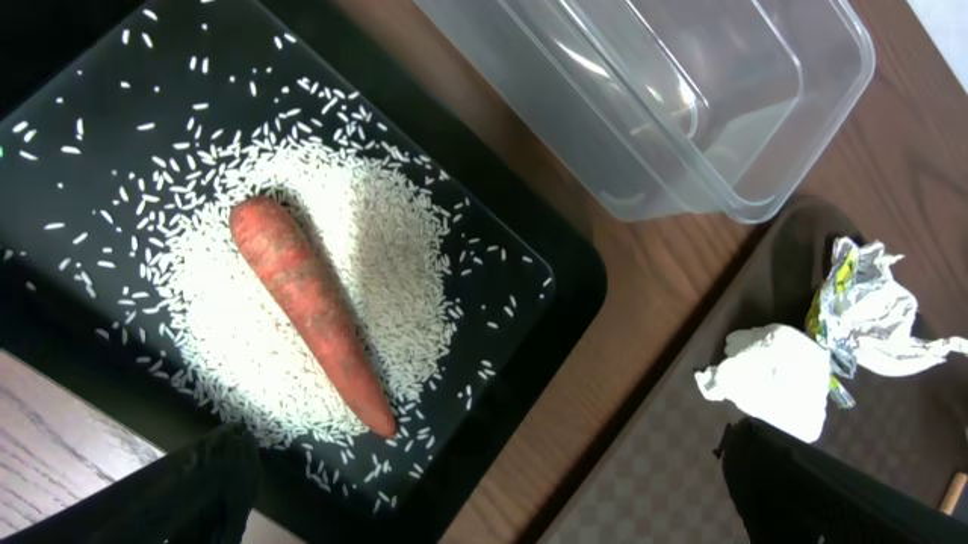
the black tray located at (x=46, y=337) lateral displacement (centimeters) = left 18.0
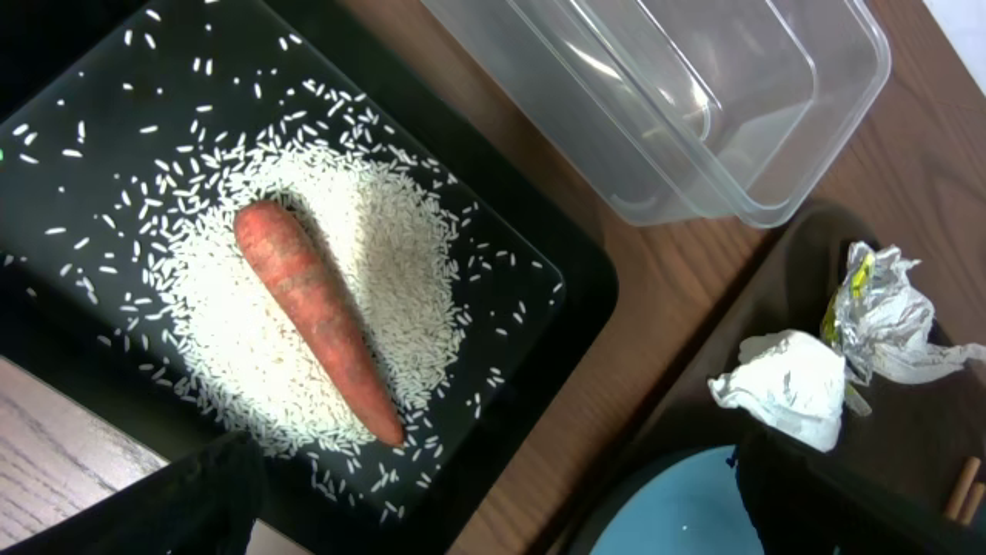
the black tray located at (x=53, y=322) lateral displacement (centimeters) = left 18.7
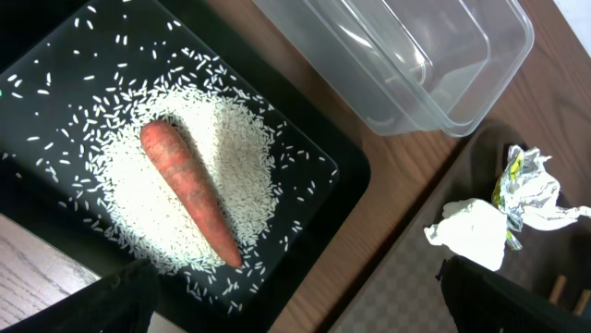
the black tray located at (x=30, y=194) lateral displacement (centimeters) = left 18.7
